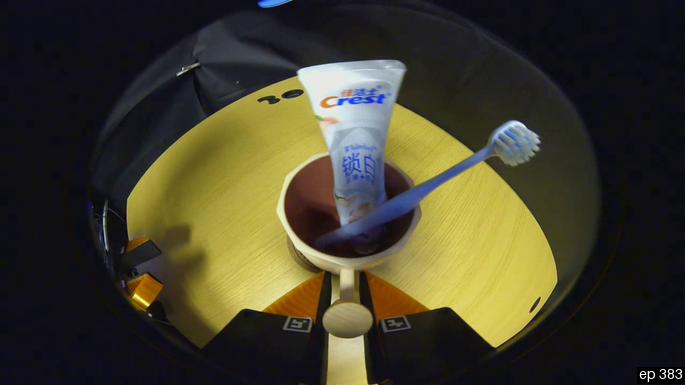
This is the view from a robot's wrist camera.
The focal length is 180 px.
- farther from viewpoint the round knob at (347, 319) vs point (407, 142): point (407, 142)
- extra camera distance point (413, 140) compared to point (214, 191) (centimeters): 4
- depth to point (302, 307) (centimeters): 8
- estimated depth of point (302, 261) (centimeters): 17
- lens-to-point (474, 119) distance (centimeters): 18
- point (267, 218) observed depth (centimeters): 20
